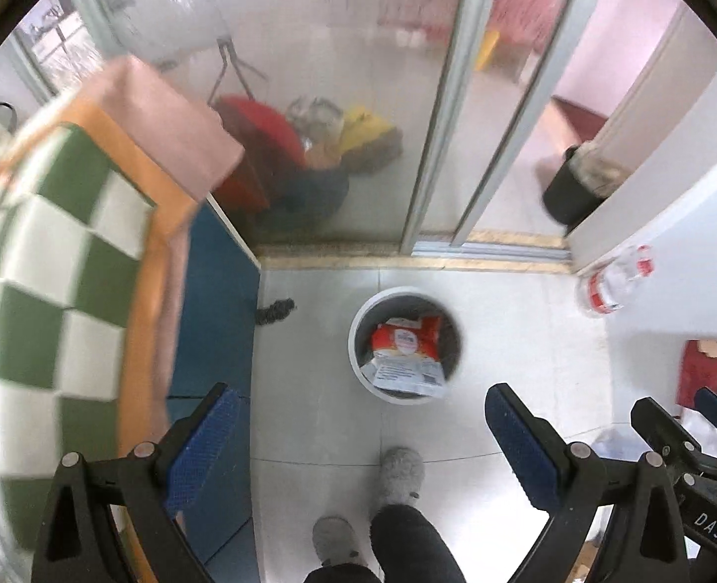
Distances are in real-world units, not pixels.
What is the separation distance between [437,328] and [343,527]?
600mm

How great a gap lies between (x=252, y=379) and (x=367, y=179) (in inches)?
23.98

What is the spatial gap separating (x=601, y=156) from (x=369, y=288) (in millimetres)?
980

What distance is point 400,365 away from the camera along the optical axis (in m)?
0.572

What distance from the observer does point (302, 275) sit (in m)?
0.900

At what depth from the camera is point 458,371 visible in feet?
1.884

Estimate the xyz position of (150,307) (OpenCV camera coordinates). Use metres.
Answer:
(-0.231, 0.017, 0.281)

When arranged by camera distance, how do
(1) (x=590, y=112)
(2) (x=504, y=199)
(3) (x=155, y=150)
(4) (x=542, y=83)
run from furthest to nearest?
(1) (x=590, y=112) > (2) (x=504, y=199) > (4) (x=542, y=83) > (3) (x=155, y=150)

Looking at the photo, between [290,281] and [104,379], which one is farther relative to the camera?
[290,281]

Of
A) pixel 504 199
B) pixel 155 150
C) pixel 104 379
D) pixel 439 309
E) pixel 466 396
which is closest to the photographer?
pixel 104 379

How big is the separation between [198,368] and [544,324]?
0.972 m

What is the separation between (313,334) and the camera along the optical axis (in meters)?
0.845

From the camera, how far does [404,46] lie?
12.68 inches

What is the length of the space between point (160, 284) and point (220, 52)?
34.3cm

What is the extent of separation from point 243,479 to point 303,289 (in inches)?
21.89

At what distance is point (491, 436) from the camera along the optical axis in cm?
75.9

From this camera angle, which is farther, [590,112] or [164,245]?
[590,112]

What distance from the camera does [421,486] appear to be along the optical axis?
2.343 ft

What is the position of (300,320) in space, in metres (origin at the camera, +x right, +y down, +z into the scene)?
(-0.165, 0.083, 0.857)

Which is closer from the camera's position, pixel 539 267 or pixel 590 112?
pixel 539 267

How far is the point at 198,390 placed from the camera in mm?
433

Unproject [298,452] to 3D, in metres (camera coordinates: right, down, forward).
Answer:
(-0.164, 0.437, 0.742)

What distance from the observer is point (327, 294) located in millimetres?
883
